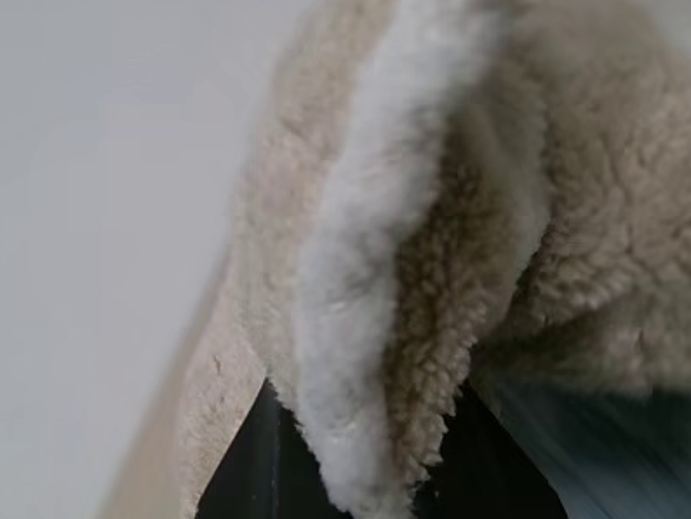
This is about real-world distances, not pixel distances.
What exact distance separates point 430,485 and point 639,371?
30 millimetres

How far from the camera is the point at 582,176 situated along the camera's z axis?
78 mm

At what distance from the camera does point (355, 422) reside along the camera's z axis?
0.06 m

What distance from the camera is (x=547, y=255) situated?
7.6cm

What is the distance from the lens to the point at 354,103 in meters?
0.06

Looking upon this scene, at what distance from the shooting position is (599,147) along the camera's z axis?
79 millimetres

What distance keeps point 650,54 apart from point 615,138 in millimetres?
12

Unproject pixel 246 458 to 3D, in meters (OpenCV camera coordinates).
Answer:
(-0.009, 0.018, 0.061)

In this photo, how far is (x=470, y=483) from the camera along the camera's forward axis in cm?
6.4

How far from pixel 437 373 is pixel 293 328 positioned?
15 mm

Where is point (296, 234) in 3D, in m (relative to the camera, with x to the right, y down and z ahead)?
(-0.004, -0.002, 0.061)

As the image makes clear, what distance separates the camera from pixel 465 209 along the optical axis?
0.217 ft

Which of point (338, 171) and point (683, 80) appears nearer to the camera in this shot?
point (338, 171)

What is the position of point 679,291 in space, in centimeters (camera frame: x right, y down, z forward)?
(3.6, 0.4, 7.7)

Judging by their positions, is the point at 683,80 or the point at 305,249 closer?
the point at 305,249

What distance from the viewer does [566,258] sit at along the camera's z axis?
7.6 centimetres

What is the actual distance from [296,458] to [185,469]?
2.40 inches

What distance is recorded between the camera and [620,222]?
7.7 cm

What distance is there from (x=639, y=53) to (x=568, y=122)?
13 millimetres
